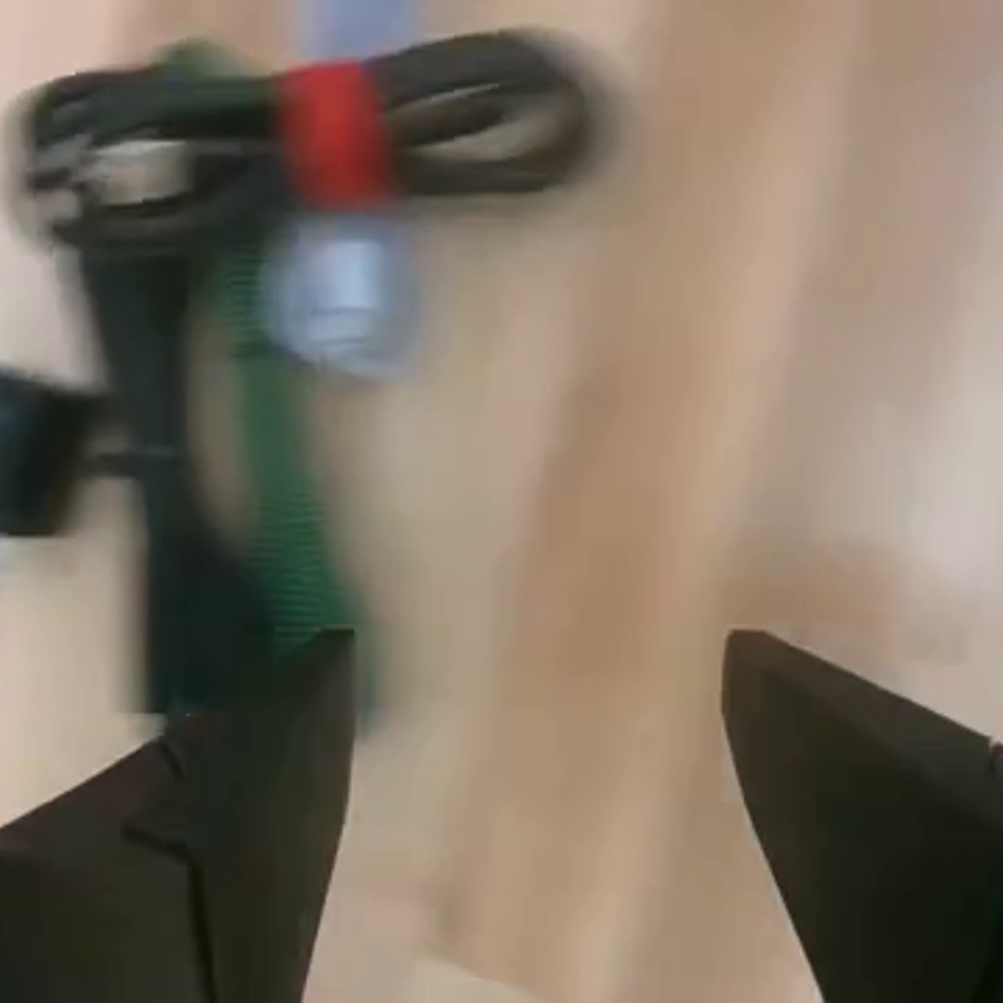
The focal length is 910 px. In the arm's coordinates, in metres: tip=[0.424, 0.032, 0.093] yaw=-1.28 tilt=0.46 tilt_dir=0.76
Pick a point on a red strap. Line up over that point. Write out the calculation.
Red strap: pixel (332, 126)
Spot straight below the gripper: (597, 607)
Gap right in the picture ≈ -0.051 m
Gap up in the picture ≈ 0.100 m
Picture right, in the arm's axes = (cos(yaw), sin(yaw)) = (cos(-1.28), sin(-1.28)) = (0.287, -0.958)
Picture up, in the arm's axes = (-sin(yaw), cos(yaw)) = (0.958, 0.287)
Move = gap right × picture right + gap up × picture up = -0.051 × (0.287, -0.958) + 0.100 × (0.958, 0.287) = (0.081, 0.078) m
Goal = tip + move = (0.424, 0.032) + (0.081, 0.078) = (0.505, 0.110) m
Length of the move = √(0.081² + 0.078²) = 0.112 m
Already lined up (within 0.02 m)? 0.112 ≥ 0.02, so no
